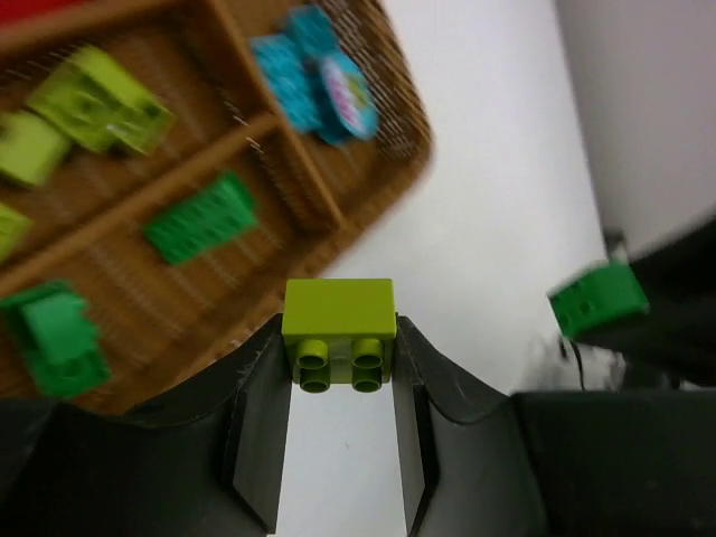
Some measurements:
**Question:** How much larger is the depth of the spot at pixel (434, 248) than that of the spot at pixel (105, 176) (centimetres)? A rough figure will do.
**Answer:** 20 centimetres

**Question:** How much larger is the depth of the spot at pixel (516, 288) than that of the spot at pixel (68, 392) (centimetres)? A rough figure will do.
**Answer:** 33 centimetres

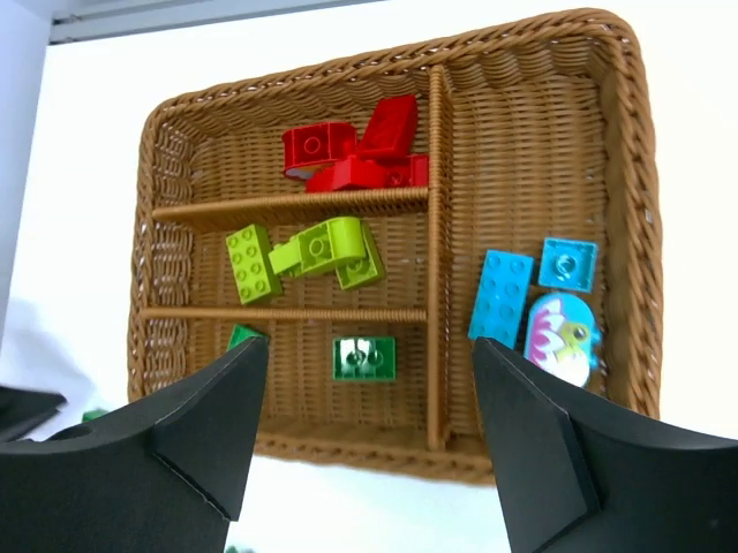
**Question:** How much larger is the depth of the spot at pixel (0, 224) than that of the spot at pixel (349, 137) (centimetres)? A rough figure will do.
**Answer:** 21 centimetres

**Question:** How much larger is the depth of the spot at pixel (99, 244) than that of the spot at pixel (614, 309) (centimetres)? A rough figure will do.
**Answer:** 22 centimetres

